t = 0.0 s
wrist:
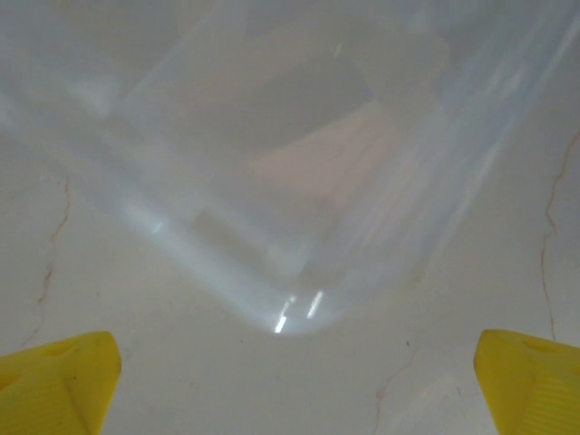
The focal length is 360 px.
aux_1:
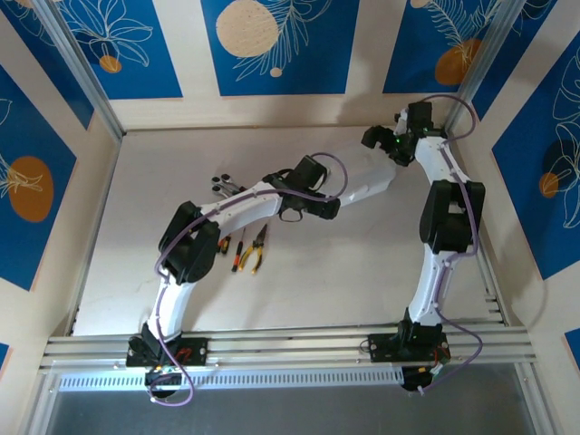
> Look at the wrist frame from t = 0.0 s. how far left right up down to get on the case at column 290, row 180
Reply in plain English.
To aim the arm at the case at column 290, row 180, jog it 0.2 centimetres to the left and 1.1 centimetres up.
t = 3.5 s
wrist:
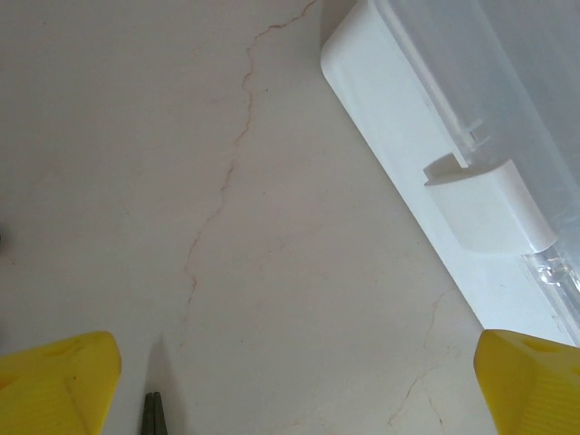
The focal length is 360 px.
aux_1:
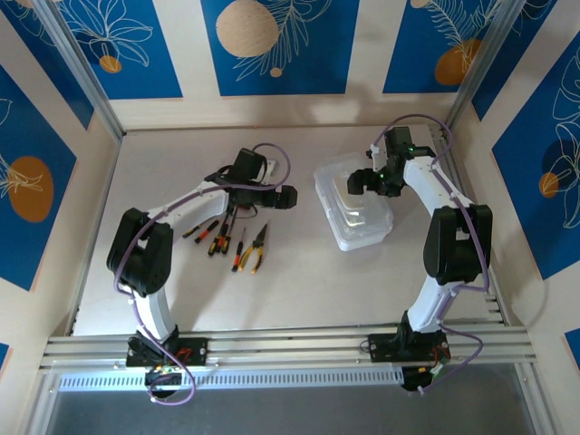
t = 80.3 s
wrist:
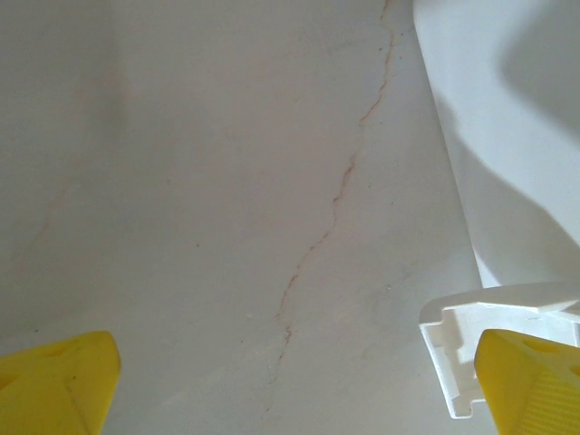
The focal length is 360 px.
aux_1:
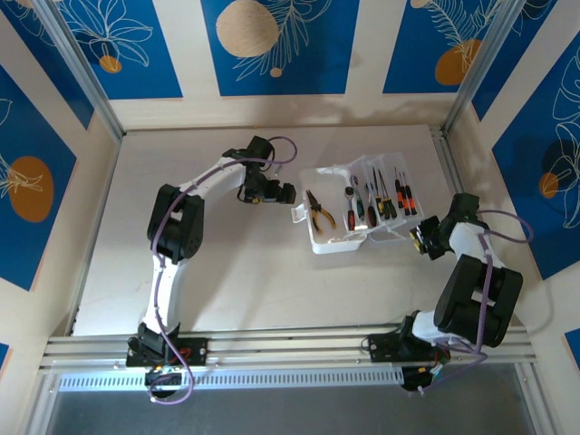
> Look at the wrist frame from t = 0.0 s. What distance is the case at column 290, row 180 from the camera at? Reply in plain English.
From the lens, the case at column 290, row 180 is about 17.7 centimetres away.
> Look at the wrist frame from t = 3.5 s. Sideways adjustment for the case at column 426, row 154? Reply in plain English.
The off-center distance of the case at column 426, row 154 from the gripper centerline is 7.2 centimetres to the right.
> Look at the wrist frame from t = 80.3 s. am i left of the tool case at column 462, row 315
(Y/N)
Y
